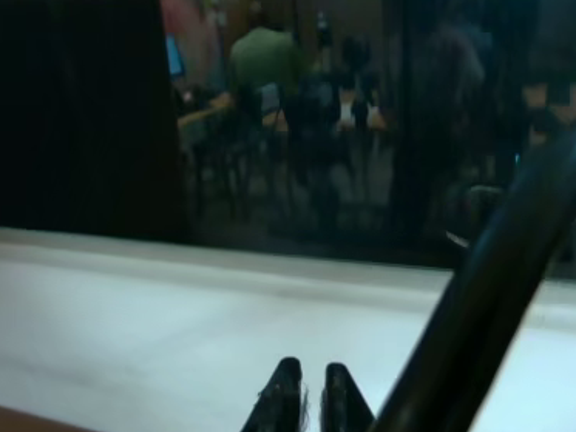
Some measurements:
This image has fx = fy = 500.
### How far does the camera sit from point (349, 329) (m)? A rough figure will do.
0.63 m

### How far does the camera sit from point (366, 381) (m)? A rough figure will do.
0.66 m

### How far does the camera sit from point (346, 428) (m)? A rough figure will do.
0.07 m

### How far does the camera sit from point (108, 57) (m)? A rough figure will do.
0.72 m

### How far does the camera sit from point (445, 19) (m)? A rough figure will do.
0.51 m

### How far does the camera sit from point (94, 292) (m)? A rough figure will do.
0.79 m

### I need the actual distance from point (346, 428) to point (349, 329), not the on-screen one. (in m) A rough figure will do.
0.58 m

### how far away is point (440, 130) from the camera in this shot
(in m) A rough figure will do.
0.56 m

